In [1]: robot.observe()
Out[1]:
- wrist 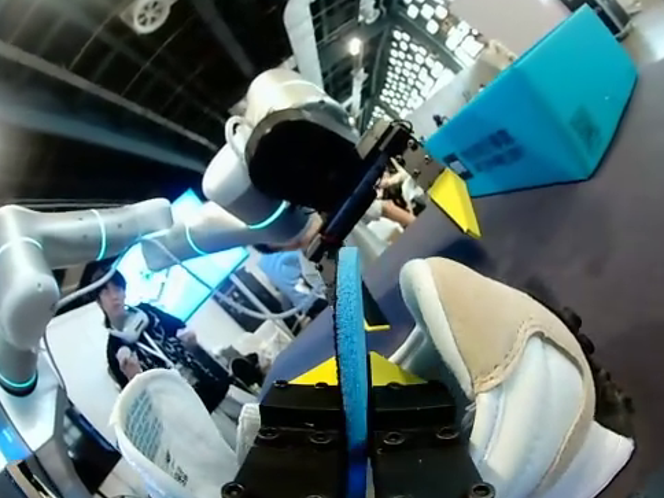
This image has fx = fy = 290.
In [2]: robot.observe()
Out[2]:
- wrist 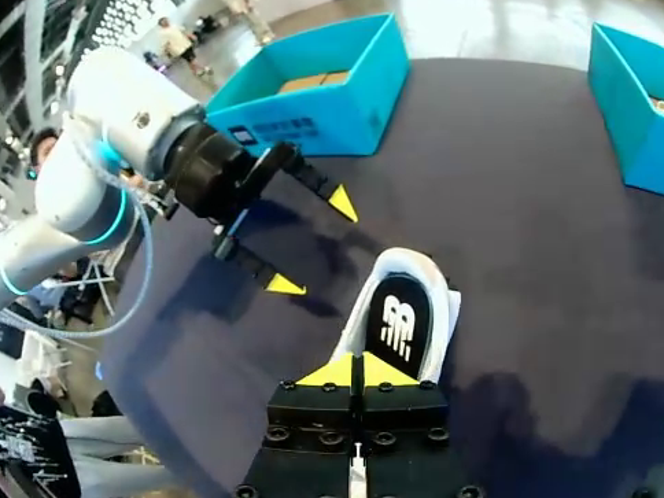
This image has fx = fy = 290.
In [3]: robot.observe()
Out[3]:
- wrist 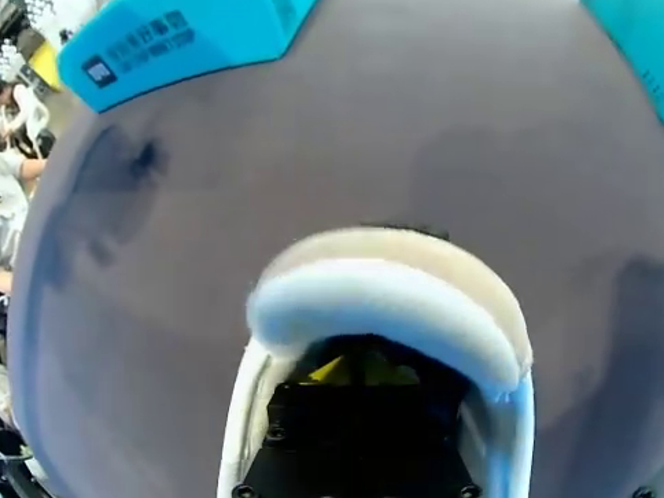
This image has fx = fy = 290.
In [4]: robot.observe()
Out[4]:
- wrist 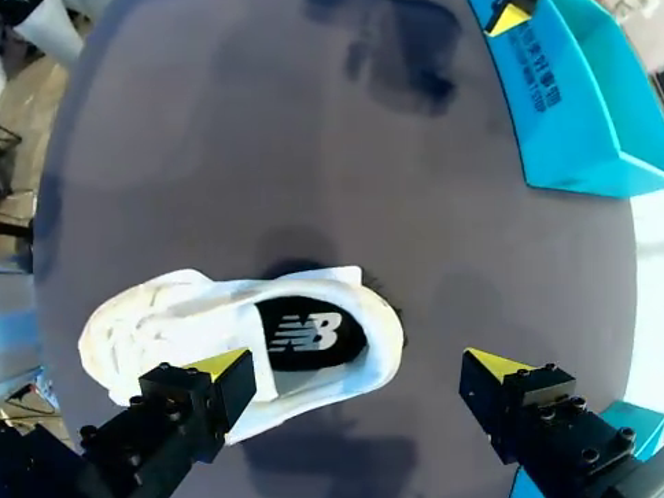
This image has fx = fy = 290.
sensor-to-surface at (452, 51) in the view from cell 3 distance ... 192 mm.
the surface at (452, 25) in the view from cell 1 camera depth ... 4268 mm.
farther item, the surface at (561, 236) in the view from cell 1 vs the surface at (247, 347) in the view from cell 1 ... The surface at (247, 347) in the view from cell 1.
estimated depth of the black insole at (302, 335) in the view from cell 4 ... 213 mm.
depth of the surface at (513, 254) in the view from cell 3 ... 138 mm.
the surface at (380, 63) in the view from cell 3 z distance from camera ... 201 mm.
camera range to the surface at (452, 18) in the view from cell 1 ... 4088 mm.
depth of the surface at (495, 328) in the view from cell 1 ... 68 mm.
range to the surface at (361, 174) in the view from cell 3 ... 172 mm.
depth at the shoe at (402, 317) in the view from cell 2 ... 246 mm.
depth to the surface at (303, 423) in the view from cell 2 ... 72 mm.
